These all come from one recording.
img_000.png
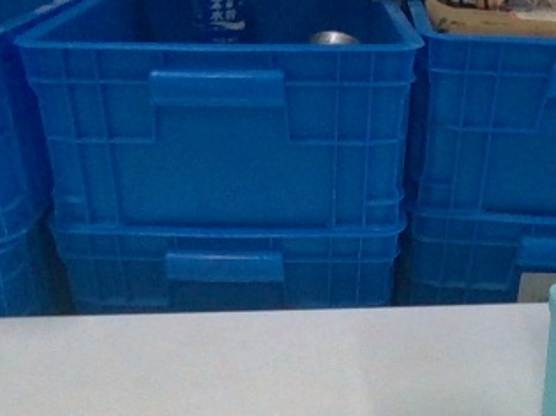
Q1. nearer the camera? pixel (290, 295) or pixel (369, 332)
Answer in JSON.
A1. {"estimate": "pixel (369, 332)"}

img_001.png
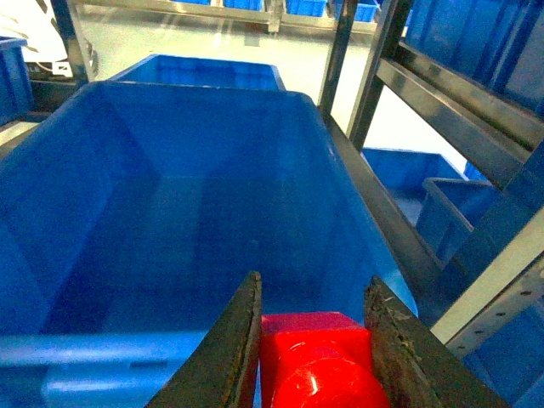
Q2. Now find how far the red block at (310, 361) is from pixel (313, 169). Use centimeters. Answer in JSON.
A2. {"estimate_cm": 38.6}

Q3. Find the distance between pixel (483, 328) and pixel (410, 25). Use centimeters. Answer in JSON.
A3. {"estimate_cm": 77.1}

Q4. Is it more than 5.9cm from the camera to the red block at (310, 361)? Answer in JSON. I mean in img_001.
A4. {"estimate": true}

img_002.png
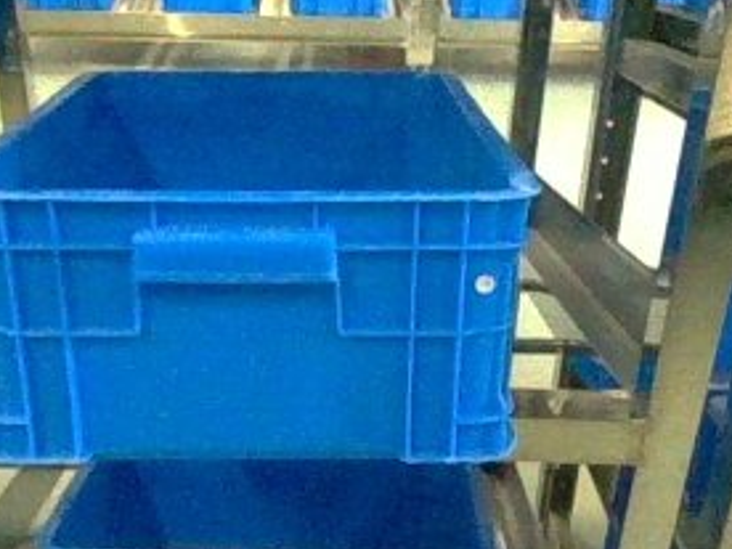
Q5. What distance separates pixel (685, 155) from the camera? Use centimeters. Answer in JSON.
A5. {"estimate_cm": 66.5}

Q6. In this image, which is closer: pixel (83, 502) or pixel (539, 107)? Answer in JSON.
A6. {"estimate": "pixel (83, 502)"}

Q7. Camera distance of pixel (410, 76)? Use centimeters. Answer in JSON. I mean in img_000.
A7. {"estimate_cm": 57.4}

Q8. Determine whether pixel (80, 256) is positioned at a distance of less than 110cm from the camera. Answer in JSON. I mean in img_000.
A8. {"estimate": true}

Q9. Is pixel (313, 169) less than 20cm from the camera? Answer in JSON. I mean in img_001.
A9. {"estimate": false}

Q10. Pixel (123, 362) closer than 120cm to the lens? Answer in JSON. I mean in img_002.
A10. {"estimate": true}

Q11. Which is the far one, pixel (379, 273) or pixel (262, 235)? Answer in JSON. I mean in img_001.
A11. {"estimate": "pixel (262, 235)"}

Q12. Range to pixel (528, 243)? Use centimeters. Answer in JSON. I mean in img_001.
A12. {"estimate_cm": 27.3}

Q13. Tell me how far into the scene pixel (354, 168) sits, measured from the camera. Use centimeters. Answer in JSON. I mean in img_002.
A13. {"estimate_cm": 95.7}

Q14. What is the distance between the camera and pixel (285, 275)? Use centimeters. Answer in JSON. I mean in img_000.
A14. {"estimate_cm": 64.1}

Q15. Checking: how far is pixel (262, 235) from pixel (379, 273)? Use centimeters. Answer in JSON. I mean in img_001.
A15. {"estimate_cm": 27.9}

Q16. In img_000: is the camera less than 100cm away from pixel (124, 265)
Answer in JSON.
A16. {"estimate": true}

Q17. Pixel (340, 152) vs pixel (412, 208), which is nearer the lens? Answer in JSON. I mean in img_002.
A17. {"estimate": "pixel (412, 208)"}

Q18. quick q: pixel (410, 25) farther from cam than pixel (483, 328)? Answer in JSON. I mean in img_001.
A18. {"estimate": true}

